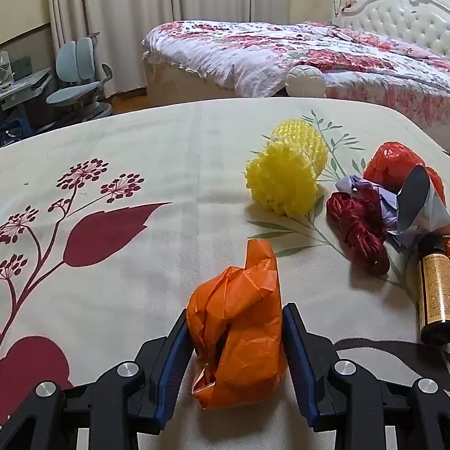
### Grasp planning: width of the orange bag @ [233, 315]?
About 1.4 inches across.

